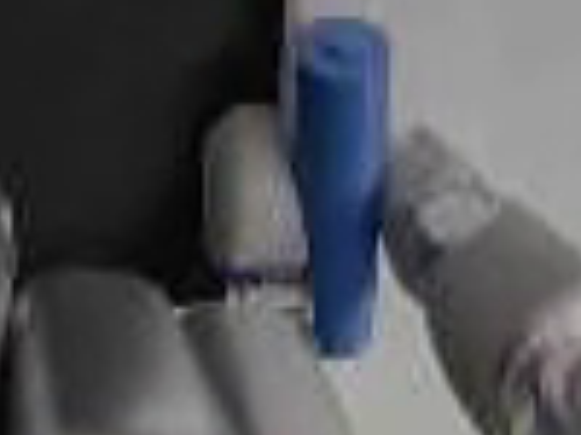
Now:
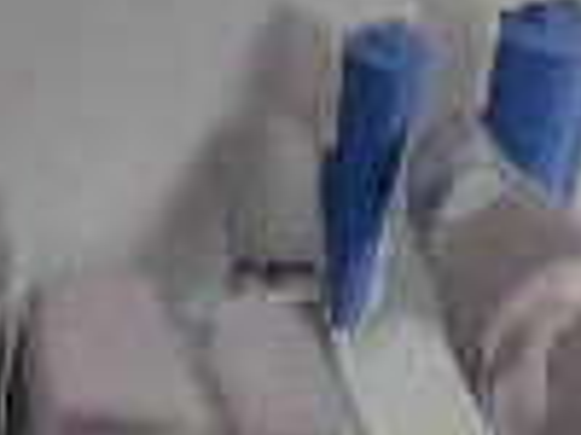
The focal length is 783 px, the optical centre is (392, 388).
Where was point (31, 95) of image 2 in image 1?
out of view
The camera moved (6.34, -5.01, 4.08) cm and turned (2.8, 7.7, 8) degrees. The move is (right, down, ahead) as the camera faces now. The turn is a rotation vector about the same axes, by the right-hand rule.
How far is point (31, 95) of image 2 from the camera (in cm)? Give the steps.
Match in image 1: out of view, so can't triangulate
Estimated depth ≈ 10.3 cm
